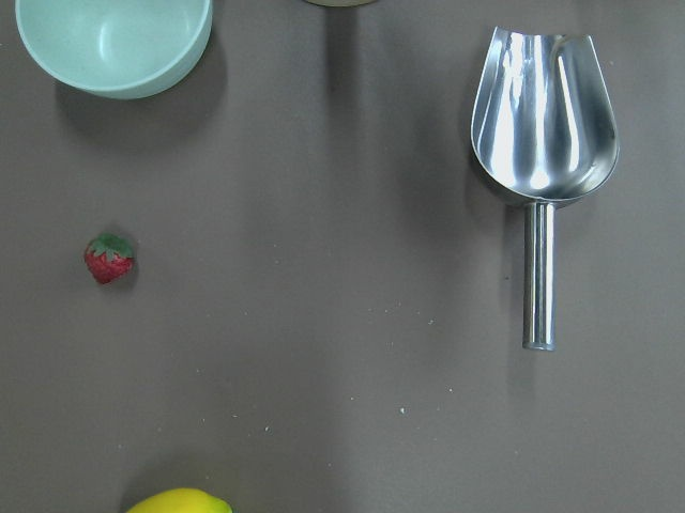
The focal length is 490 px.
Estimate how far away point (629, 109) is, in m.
0.365
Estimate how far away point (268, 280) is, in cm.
36.4
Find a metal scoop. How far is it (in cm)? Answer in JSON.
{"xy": [543, 125], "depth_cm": 35.0}
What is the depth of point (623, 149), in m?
0.363
